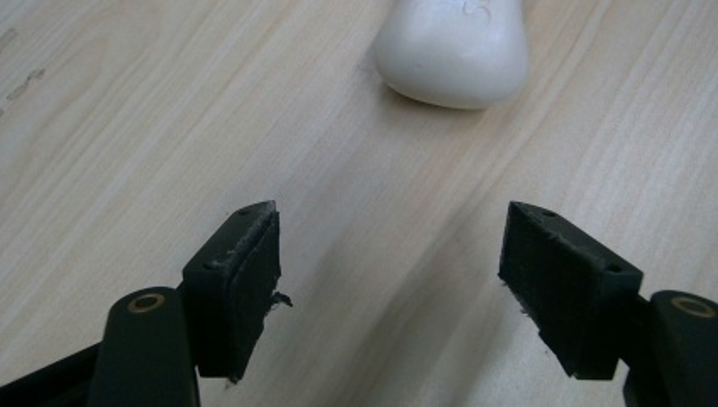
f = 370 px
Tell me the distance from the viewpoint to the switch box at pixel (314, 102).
Not in this picture
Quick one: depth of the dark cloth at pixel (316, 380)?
No dark cloth visible
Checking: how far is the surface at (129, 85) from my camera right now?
15cm
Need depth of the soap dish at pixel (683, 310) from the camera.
Not found
